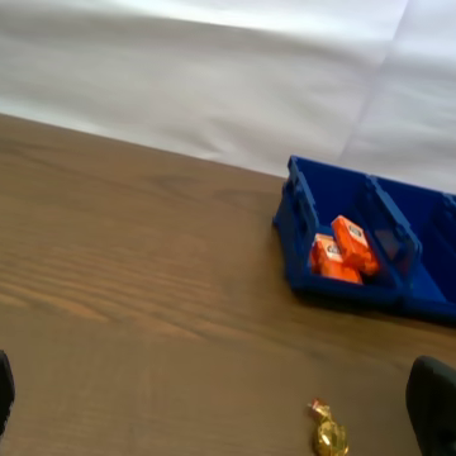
alignment offset from the gripper's centerline to the gold candy at (327, 436)	Right 7.4 centimeters; down 16.4 centimeters
the gold candy at (327, 436) axial distance ahead of gripper	11.1 centimeters
